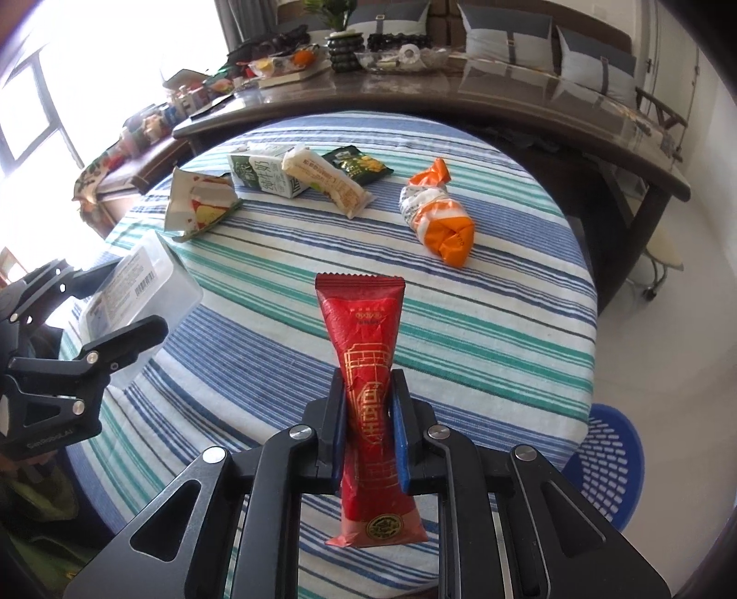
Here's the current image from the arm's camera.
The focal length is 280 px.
Q1. depth check: the long red snack packet at pixel <366, 369> vs the green snack bag at pixel <357, 166>, which is farther
A1. the green snack bag

Q2. Find the distance between the spot at pixel <355, 137> and the camera. Say it as you would aloud.
A2. thirty-six centimetres

Q3. camera to the spot at pixel <328, 299> distance pls
Say it as you would aloud.
A3. thirteen centimetres

Q4. The spot at pixel <382, 115> closer than 28 centimetres to the lens?
A4. no

Q5. the depth at the spot at pixel <543, 314>? Say it as you would aloud.
A5. eighteen centimetres

